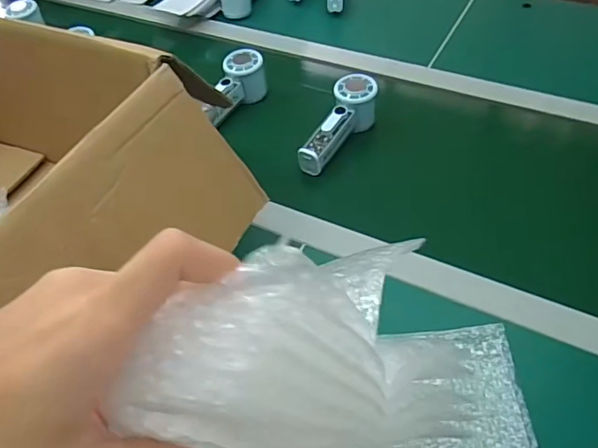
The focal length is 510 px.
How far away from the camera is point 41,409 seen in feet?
0.573

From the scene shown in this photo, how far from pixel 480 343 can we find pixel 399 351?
0.266 meters

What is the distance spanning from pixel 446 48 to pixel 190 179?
57.3 cm

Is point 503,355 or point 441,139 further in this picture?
point 441,139

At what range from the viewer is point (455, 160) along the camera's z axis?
2.424ft

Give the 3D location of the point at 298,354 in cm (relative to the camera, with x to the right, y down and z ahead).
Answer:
(0.0, 4.5, 17.3)

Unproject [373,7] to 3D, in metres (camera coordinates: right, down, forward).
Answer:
(0.135, -0.393, 0.920)

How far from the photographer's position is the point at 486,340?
0.470 meters

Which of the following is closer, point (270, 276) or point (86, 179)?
point (270, 276)

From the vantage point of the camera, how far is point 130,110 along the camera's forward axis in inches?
16.25

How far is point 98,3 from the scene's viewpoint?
98.5cm

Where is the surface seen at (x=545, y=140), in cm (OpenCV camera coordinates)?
(31.5, -10.7, 64.8)

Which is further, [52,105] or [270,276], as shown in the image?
[52,105]

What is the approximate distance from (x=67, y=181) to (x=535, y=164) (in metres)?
0.562

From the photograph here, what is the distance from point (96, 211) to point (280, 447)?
10.17 inches

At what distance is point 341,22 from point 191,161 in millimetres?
577

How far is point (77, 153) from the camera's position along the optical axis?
0.376 metres

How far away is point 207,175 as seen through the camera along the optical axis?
1.499ft

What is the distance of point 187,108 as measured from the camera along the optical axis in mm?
445

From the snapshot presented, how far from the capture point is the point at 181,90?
445 millimetres

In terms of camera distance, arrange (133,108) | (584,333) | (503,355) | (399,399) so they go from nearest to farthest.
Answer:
(399,399) < (133,108) < (503,355) < (584,333)

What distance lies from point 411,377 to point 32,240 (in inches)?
10.51

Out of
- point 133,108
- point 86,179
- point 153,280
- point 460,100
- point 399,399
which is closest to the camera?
point 153,280
